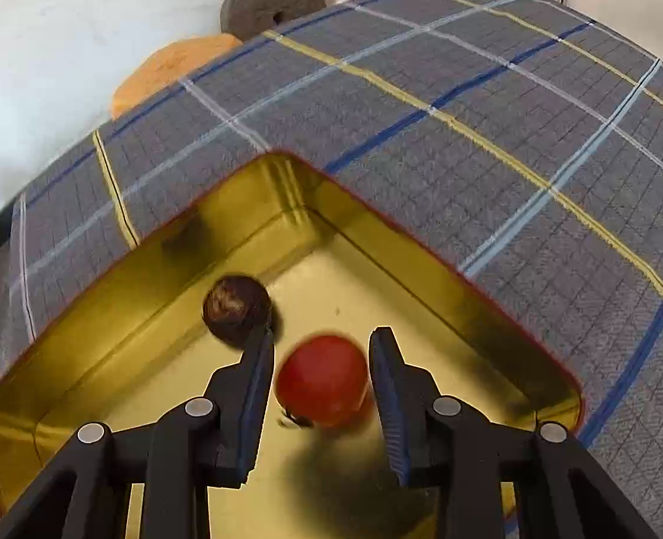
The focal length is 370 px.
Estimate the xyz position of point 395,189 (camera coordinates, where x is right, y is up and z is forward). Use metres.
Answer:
(0.037, 0.046, 0.206)

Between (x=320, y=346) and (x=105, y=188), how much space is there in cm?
24.0

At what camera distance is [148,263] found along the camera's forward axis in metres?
0.169

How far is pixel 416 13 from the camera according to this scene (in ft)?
1.060

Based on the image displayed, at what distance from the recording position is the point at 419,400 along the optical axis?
0.273 ft

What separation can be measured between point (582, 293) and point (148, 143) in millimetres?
332

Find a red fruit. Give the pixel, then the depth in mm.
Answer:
(322,379), 125 mm

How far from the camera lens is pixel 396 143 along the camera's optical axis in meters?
0.224

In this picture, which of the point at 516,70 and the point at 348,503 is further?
the point at 516,70

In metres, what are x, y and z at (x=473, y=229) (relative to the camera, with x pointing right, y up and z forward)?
(0.076, 0.021, 0.184)

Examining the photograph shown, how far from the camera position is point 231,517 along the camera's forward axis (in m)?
0.132

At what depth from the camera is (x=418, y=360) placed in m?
0.157

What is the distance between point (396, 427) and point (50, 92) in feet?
5.338

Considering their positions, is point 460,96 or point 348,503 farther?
point 460,96

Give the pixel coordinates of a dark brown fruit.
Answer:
[235, 307]

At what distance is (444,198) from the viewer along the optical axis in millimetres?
197

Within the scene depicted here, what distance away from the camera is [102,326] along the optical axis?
0.170 meters

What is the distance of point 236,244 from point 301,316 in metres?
0.055

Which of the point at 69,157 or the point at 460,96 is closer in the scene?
the point at 460,96
